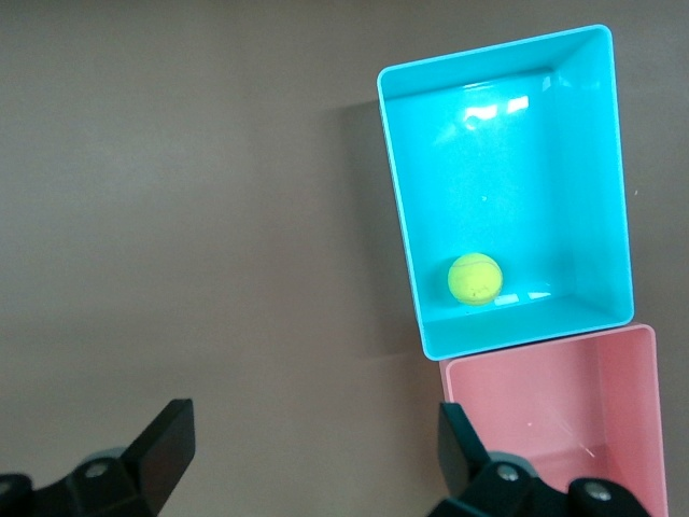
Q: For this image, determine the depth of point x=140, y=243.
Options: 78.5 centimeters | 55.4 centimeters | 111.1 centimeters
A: 55.4 centimeters
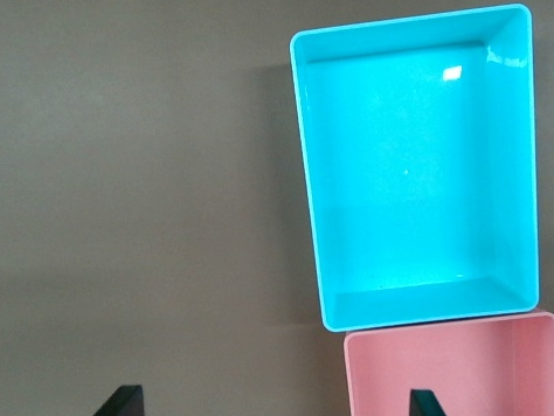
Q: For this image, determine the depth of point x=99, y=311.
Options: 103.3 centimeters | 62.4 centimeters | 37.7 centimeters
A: 62.4 centimeters
